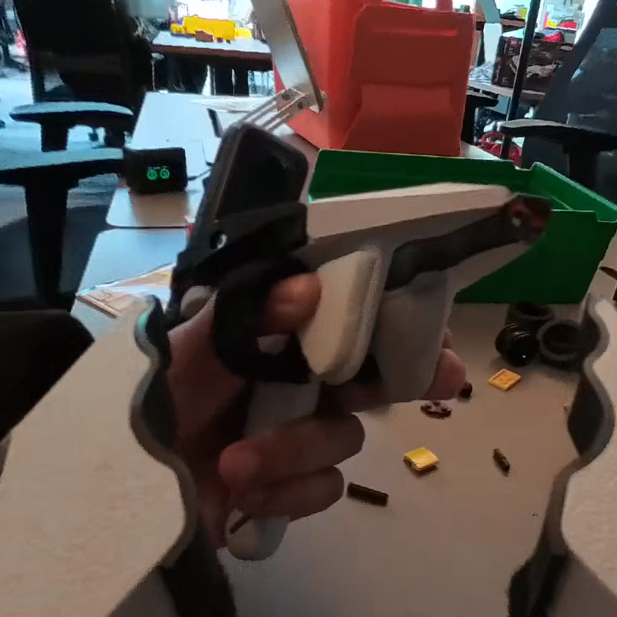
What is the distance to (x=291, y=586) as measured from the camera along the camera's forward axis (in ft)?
0.848

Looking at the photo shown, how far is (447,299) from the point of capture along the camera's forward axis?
0.189 meters

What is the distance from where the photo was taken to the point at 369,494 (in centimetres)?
30.4

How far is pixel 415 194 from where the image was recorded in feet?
0.533

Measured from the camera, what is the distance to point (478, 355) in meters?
0.455

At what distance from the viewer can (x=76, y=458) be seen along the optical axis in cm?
8.7

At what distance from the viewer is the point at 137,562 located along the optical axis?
0.069 metres

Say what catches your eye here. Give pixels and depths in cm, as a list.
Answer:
- green bin (567,259): 52.0 cm
- red bin (383,74): 98.3 cm

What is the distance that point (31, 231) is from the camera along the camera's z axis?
0.911 m
